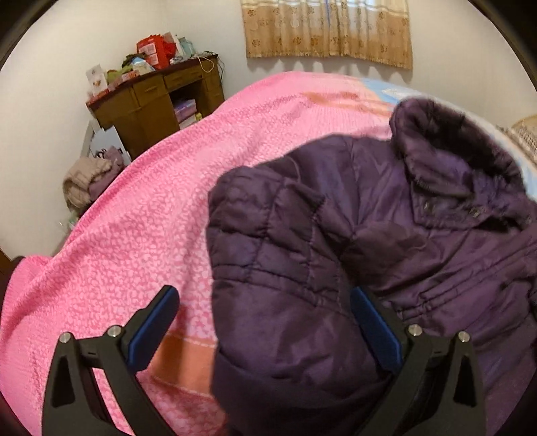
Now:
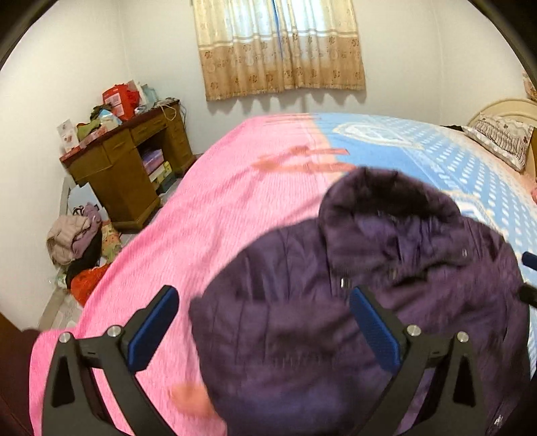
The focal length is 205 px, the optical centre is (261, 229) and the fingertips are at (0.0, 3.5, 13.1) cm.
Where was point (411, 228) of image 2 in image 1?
[478, 179]
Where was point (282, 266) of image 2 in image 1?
[347, 173]
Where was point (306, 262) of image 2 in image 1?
[379, 172]
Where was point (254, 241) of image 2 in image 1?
[310, 143]
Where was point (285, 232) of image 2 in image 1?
[349, 140]
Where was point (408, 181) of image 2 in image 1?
[475, 129]
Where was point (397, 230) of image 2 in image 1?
[470, 171]
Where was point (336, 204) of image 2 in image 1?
[412, 115]
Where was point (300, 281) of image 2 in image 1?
[373, 193]
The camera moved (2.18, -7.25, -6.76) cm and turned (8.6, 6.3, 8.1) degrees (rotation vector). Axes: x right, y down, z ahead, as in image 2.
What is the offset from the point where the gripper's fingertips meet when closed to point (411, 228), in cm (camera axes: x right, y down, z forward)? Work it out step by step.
Match in image 1: (478, 179)
Lens distortion: too large to triangulate
Depth by eye: about 23.1 cm
Right of the camera: about 21.0 cm
Down from the camera: about -0.1 cm
From the fingertips = (right, down, depth) - fingertips = (21.0, -0.1, 23.1) - (0.0, 3.5, 13.1) = (21.0, -3.6, 10.0) cm
Between the fingers? no
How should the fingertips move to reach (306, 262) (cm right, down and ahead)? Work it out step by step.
Match in image 1: (379, 172)
Lens distortion: too large to triangulate
Depth by eye: about 21.1 cm
Right of the camera = (x - centre x) * depth / focal length = (306 - 261) * 21.1 / 205 = 4.6 cm
Down from the camera = (y - centre y) * depth / focal length = (262 - 229) * 21.1 / 205 = 3.4 cm
From the fingertips = (right, down, depth) - fingertips = (4.6, 3.4, 21.1) - (0.0, 3.5, 13.1) = (4.6, -0.1, 8.0) cm
Between the fingers? no
